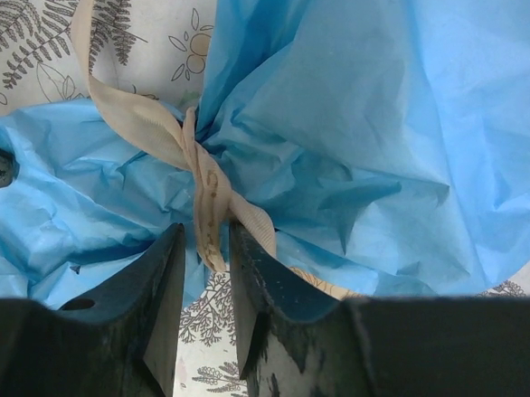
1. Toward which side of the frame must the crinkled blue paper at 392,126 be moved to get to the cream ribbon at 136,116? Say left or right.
left
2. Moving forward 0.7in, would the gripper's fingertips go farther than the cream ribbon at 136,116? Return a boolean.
false
